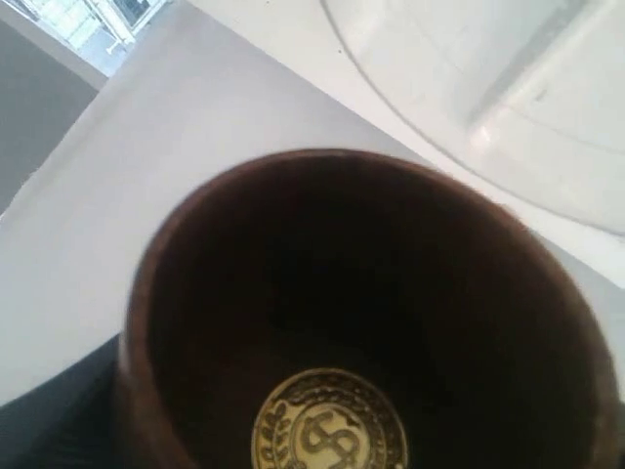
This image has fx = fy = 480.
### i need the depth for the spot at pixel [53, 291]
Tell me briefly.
Roughly 57.1 cm.

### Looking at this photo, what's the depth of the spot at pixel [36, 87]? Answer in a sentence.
It's 92.0 cm away.

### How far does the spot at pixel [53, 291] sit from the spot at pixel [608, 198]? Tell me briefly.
57.6 cm

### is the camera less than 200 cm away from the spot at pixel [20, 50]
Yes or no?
yes

